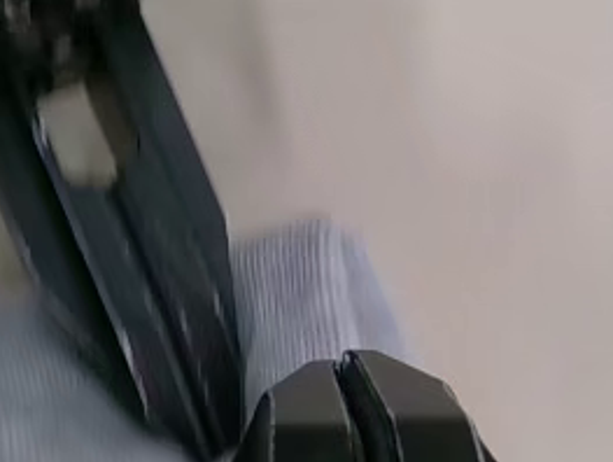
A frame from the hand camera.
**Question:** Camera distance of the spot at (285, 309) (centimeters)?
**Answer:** Maybe 13.0 cm.

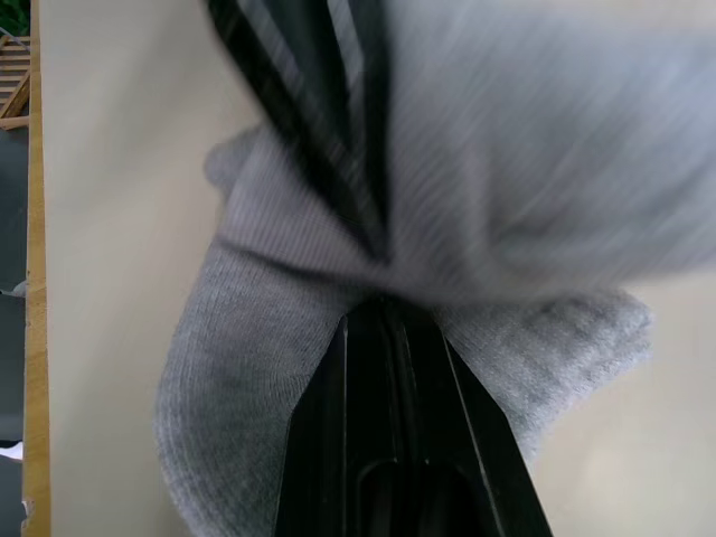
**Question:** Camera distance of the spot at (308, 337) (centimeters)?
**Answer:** Maybe 8.6 cm.

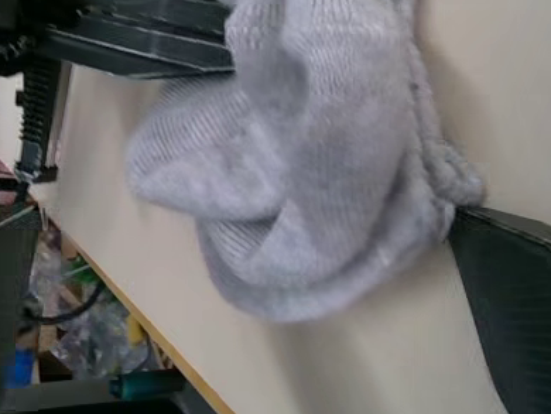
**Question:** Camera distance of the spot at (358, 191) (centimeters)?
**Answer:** Maybe 9.0 cm.

